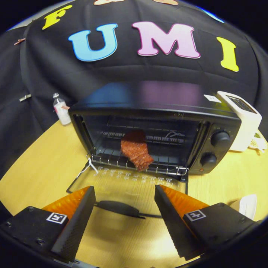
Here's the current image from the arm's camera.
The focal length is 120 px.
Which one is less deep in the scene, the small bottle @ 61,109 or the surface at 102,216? The surface at 102,216
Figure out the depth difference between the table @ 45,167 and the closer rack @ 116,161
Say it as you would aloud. Five centimetres
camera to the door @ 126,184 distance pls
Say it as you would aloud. Twenty-seven centimetres
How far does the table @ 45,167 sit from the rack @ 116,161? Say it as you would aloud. Twenty-seven centimetres
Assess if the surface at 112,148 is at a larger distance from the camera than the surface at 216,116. Yep
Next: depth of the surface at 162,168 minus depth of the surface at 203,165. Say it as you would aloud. Four centimetres
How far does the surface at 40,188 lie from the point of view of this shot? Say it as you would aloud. Twenty-five centimetres
